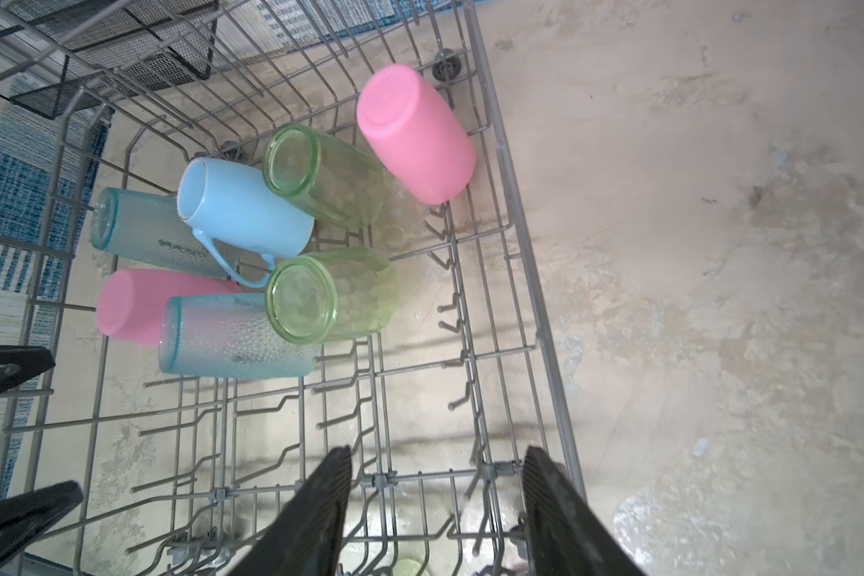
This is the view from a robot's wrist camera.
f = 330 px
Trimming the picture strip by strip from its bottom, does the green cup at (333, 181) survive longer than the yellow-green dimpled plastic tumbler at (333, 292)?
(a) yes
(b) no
(a) yes
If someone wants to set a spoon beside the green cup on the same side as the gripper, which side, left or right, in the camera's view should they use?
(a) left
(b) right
(b) right
